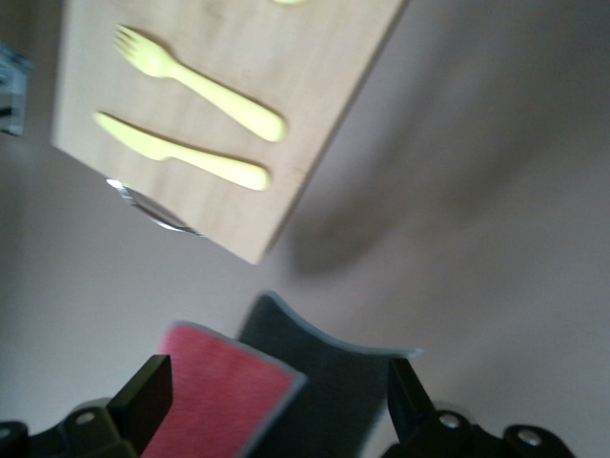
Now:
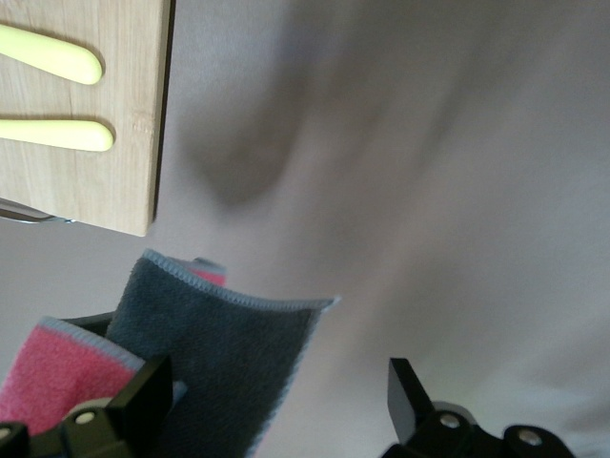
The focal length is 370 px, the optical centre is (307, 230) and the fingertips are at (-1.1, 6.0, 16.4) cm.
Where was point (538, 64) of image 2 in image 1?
out of view
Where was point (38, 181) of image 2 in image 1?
[194, 199]
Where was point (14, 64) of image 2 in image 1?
[220, 115]
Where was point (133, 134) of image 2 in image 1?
[284, 183]
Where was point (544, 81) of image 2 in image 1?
out of view
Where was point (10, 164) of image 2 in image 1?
[179, 181]
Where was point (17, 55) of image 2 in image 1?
[227, 110]
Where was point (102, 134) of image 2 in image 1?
[261, 177]
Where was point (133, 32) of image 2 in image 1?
[317, 114]
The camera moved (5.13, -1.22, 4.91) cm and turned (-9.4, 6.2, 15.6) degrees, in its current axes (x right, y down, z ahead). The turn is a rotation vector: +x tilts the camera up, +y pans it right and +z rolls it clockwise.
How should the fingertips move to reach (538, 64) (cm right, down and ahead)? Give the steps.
Same point in image 1: out of view, so can't triangulate
Depth by eye ≈ 23.8 cm
Right of the camera ≈ 15.1 cm
Down from the camera ≈ -10.8 cm
From the fingertips = (right, down, depth) − fingertips = (15.1, -10.8, 23.8) − (-1.1, 6.0, 16.4) = (16.2, -16.8, 7.4) cm
Between the fingers? no
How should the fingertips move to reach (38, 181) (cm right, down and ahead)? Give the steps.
Same point in image 1: (194, 199)
Lens distortion: small
Without the rotation = (194, 199) rotated by (9.4, -6.2, -15.6) degrees = (133, 174)
Disparity in x = 133 − 38 = 95 px
Pixels from centre = 133 − 307 = -174 px
Depth = (focal length × move right − pixels from centre × move ahead) / disparity = (370 × 5.13 − (-174) × 4.91) / 95 = (1898.1 − (-854.34)) / 95 = 2752.44 / 95 = 29.0 cm
Right of the camera ≈ -21.4 cm
Down from the camera ≈ -3.9 cm
From the fingertips = (right, down, depth) − fingertips = (-21.4, -3.9, 29.0) − (-1.1, 6.0, 16.4) = (-20.3, -9.9, 12.6) cm
Between the fingers? no
